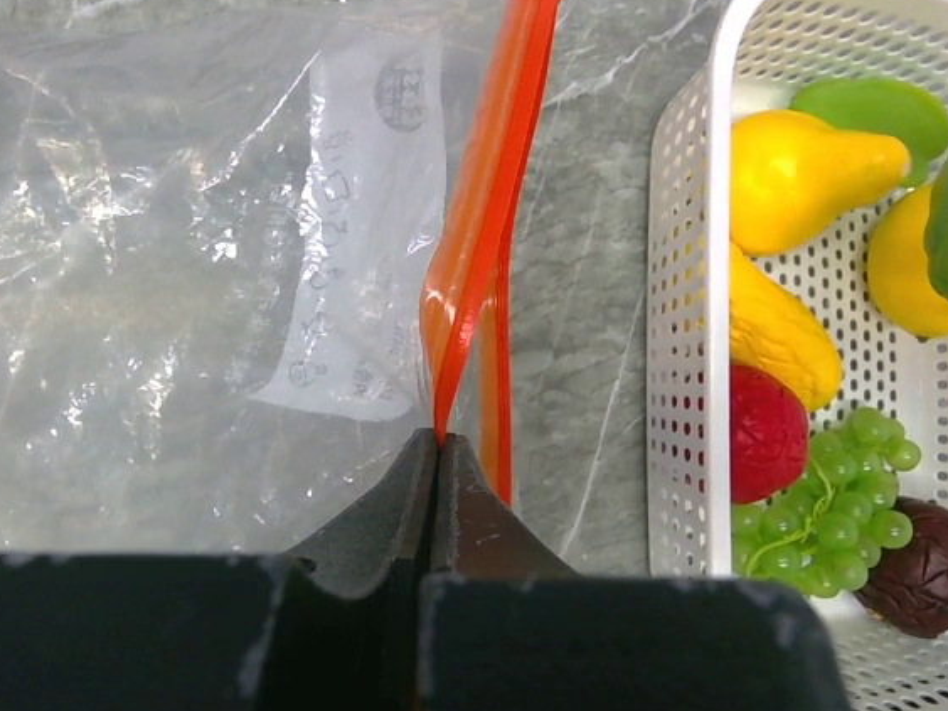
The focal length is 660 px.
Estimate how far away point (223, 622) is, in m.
0.03
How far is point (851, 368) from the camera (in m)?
0.39
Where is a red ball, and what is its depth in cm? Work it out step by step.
Location: (770, 425)
Endpoints: (769, 376), (769, 494)
Size in pixels = 494 - 376 = 118 px
Physical size ~ 5.4 cm
Distance from the camera = focal length * physical size / size in pixels = 660 * 5.4 / 118 = 30.2 cm
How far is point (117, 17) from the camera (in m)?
0.27
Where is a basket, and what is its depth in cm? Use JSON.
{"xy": [804, 21], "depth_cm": 31.2}
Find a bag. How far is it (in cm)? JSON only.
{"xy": [209, 294], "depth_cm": 28.2}
